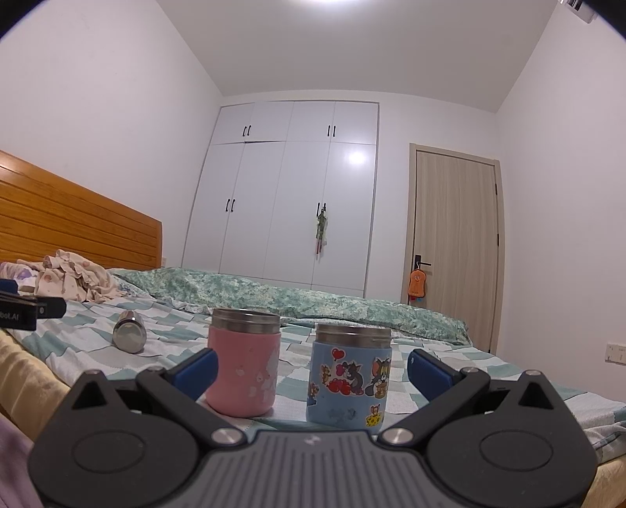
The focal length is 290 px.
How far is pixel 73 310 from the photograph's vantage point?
625 mm

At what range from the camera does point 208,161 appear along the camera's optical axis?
273.1 cm

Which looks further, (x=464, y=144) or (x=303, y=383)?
(x=464, y=144)

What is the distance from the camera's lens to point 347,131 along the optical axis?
2.547 metres

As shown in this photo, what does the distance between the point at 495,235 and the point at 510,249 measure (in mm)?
197

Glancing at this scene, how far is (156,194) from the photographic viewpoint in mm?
2134

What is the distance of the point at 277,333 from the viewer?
316 millimetres

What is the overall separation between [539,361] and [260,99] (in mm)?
3578

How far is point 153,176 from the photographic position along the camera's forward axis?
204.2 centimetres

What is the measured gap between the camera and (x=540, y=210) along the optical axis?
1.699 metres

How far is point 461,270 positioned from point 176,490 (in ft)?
8.460

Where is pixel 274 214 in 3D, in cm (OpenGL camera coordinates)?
(-37.1, 60.2, -255.7)

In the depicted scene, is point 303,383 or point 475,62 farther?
point 475,62

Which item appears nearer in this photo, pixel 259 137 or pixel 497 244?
pixel 497 244

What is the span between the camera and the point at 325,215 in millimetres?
2489

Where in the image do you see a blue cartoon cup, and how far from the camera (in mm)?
(350, 377), 255 mm

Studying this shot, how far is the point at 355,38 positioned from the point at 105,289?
2.683m

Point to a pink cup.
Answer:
(245,362)

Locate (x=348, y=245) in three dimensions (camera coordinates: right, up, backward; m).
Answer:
(0.274, 0.300, -2.434)
